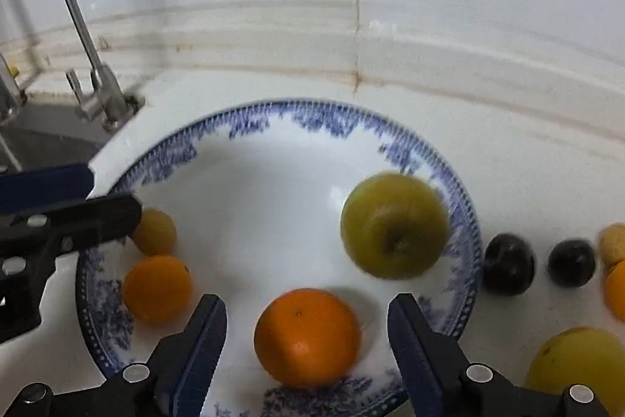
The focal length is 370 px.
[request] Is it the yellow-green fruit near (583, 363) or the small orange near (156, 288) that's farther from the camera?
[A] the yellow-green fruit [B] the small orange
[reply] B
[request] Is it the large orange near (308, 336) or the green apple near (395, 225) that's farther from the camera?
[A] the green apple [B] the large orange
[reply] A
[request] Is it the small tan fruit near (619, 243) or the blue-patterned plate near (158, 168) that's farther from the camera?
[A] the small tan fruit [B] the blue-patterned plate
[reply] B
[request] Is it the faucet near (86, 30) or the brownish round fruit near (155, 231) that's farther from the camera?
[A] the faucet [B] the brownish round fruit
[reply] A
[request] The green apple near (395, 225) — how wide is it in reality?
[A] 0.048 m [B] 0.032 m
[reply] A
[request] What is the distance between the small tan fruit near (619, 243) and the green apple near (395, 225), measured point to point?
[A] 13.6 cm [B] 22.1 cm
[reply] A
